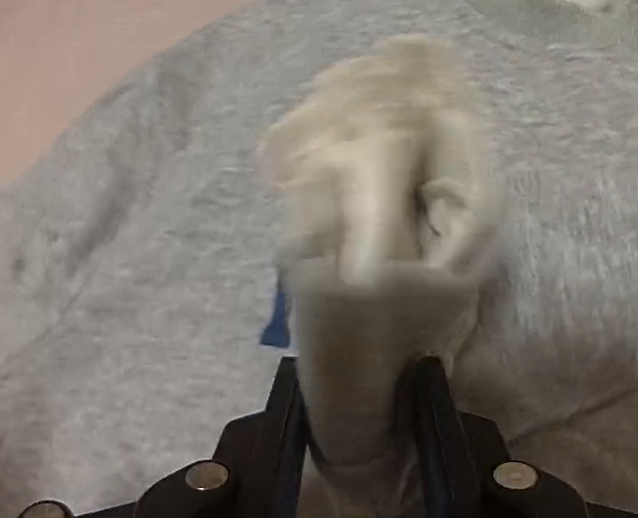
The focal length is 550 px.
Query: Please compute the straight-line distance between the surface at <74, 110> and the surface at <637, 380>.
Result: 29 centimeters
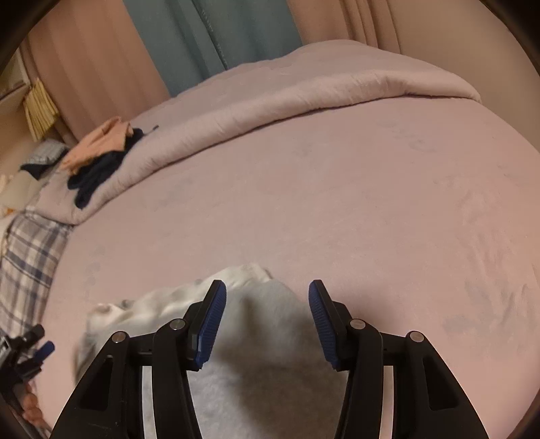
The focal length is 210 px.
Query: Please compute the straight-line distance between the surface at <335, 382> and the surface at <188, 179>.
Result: 42 centimeters
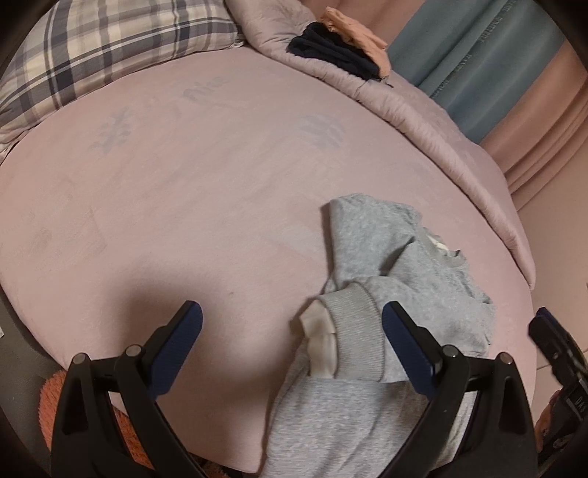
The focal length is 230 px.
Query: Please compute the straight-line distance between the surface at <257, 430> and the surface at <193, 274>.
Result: 14 centimeters
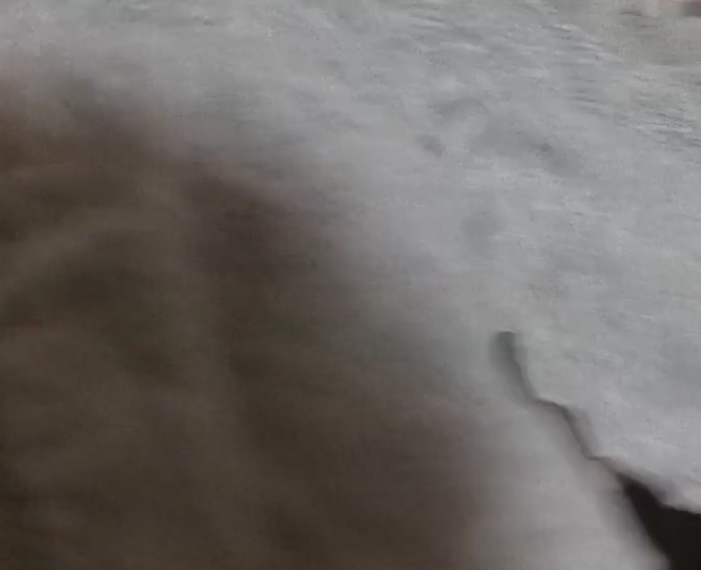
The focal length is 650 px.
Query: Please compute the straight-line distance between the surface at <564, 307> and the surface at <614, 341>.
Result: 2 centimeters
